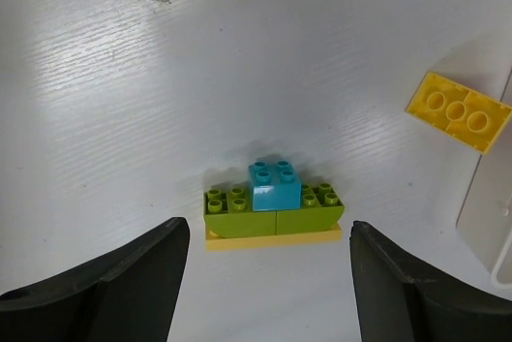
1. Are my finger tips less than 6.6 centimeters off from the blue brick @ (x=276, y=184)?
No.
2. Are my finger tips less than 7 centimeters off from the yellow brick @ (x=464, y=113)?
No.
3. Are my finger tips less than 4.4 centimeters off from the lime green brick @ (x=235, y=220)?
No.
